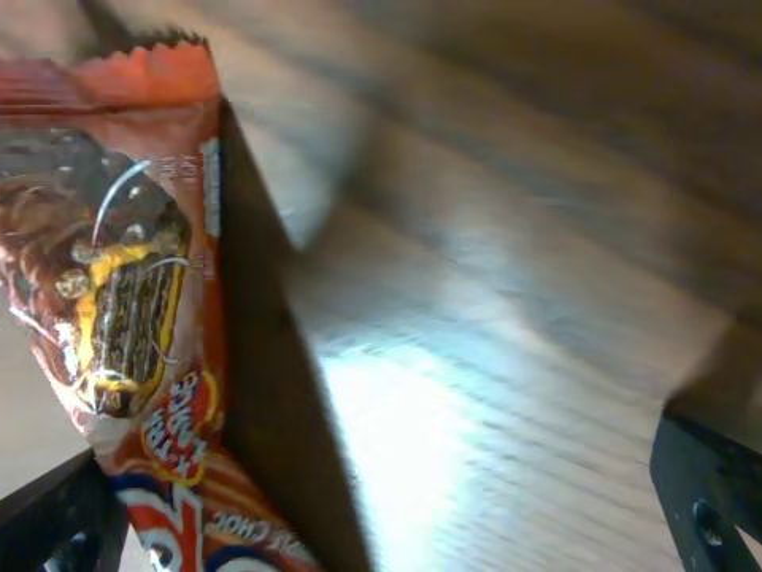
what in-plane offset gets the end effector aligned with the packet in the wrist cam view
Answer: 4.7 cm left, then 5.7 cm up.
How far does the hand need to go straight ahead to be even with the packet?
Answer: 0.8 cm.
